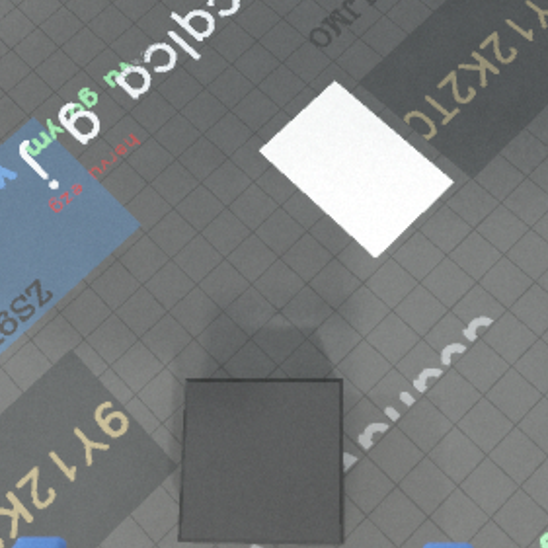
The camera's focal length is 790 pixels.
How far off is the spot at pixel x=398, y=49 from whoever took this picture, in centimetres? Round it.
=> From the lens, the spot at pixel x=398, y=49 is about 30 centimetres away.
How far off is the spot at pixel x=28, y=254 from whoever took this picture, in centimetres? Round it.
=> From the lens, the spot at pixel x=28, y=254 is about 29 centimetres away.
How far off is the spot at pixel x=418, y=20 from whoever took this picture, in centimetres? Round it.
=> From the lens, the spot at pixel x=418, y=20 is about 30 centimetres away.
How far off is the block @ x=262, y=461 from whoever took this picture, in centimetres? Round it.
=> From the lens, the block @ x=262, y=461 is about 23 centimetres away.
How far off is the spot at pixel x=371, y=100 from whoever took this picture, in centimetres? Round it.
=> From the lens, the spot at pixel x=371, y=100 is about 30 centimetres away.
